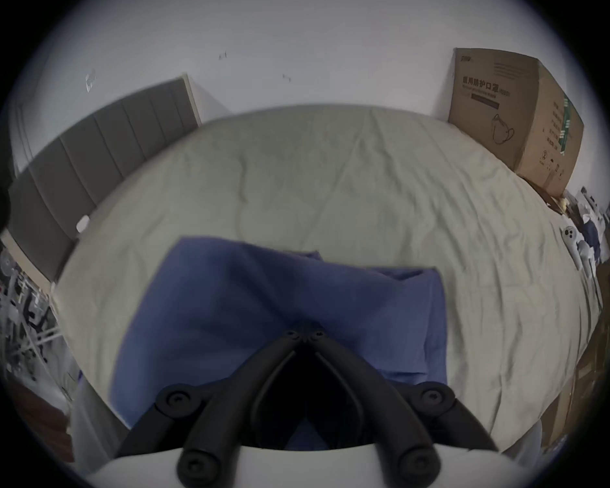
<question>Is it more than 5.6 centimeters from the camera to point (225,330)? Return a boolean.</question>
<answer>True</answer>
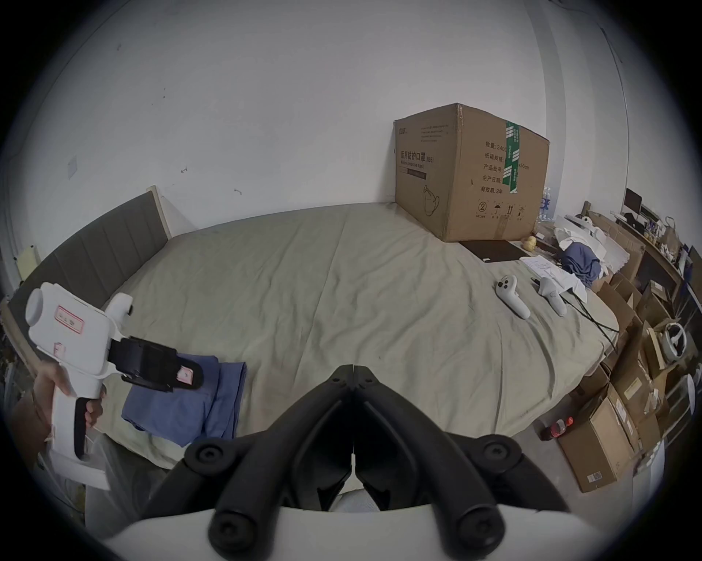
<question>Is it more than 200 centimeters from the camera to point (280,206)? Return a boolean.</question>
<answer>False</answer>
